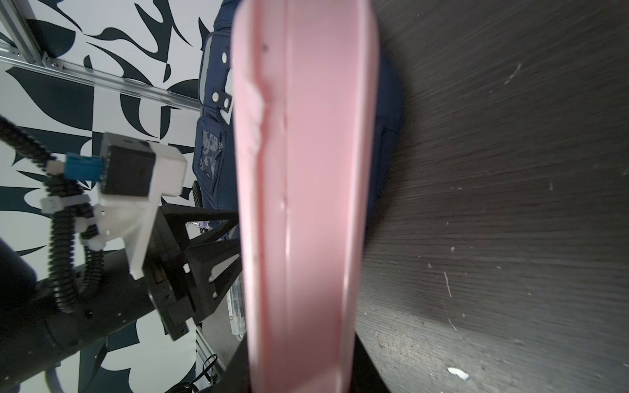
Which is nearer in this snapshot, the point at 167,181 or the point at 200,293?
the point at 167,181

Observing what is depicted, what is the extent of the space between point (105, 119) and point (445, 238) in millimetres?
891

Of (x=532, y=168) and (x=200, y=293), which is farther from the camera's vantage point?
(x=200, y=293)

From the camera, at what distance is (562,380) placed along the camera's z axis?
118 mm

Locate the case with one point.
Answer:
[299,170]

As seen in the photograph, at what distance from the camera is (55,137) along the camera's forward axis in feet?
1.956

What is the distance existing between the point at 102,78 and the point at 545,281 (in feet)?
3.167

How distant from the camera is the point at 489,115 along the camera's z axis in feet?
0.477

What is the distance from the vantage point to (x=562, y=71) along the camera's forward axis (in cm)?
12.1

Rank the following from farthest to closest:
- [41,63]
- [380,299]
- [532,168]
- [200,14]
[41,63] > [200,14] > [380,299] > [532,168]

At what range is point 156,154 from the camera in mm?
146

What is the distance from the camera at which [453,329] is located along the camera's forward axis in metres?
0.158

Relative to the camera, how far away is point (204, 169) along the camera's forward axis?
446mm

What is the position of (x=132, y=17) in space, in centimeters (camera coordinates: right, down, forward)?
(-37.4, -37.4, 48.7)

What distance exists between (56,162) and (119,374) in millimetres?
798

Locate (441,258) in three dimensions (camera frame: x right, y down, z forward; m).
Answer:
(0.105, 0.043, 0.165)

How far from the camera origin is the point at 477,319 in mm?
147

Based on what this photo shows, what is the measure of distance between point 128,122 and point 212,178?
0.511 metres
